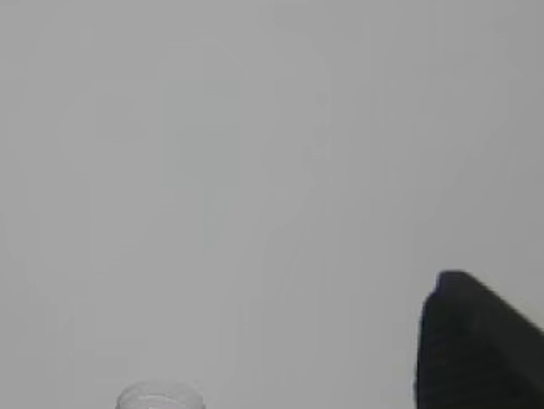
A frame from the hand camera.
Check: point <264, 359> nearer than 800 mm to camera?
yes
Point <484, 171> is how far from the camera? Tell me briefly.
452 mm or so.
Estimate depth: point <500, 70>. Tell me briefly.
Roughly 433 mm from the viewpoint.
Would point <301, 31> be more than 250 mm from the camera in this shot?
yes
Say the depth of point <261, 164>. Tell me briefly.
The depth is 456 mm.
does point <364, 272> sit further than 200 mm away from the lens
yes
